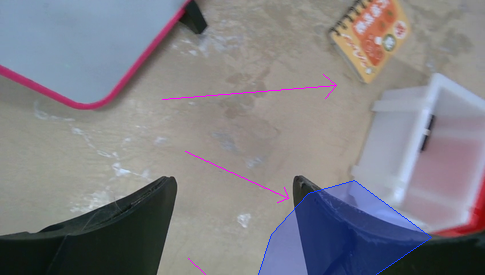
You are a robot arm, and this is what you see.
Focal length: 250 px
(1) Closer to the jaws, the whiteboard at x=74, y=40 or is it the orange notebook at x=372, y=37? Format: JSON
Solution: {"value": "whiteboard"}
